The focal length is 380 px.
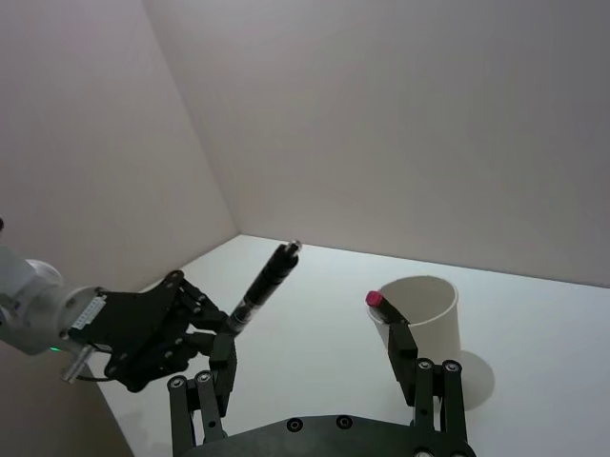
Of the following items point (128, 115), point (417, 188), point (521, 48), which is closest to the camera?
point (521, 48)

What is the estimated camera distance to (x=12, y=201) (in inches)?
29.06

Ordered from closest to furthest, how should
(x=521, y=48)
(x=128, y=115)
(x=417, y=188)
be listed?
1. (x=521, y=48)
2. (x=417, y=188)
3. (x=128, y=115)

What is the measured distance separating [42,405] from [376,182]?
86.3 centimetres

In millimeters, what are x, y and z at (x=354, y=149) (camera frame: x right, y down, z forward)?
(88, -146, 695)

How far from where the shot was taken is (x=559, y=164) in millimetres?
491

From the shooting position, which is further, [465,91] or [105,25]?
[105,25]

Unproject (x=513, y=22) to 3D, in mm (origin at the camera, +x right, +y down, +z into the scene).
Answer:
(252, -252, 452)

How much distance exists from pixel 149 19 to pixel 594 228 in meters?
0.97

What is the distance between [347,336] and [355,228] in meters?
0.28

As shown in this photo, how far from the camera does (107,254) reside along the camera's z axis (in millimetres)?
877

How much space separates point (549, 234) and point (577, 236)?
0.03 metres

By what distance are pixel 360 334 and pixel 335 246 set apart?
316 mm

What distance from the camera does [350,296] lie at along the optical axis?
0.66m

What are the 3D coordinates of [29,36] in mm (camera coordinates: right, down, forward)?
(-538, -373, 720)

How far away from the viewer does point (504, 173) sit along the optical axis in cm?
54.4

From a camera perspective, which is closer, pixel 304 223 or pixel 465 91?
pixel 465 91

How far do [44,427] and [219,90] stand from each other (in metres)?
0.85

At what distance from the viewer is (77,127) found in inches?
31.41

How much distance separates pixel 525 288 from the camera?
0.56m

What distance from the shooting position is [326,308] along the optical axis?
0.65 meters

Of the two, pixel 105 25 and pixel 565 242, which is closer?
pixel 565 242

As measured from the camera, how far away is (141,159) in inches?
35.48
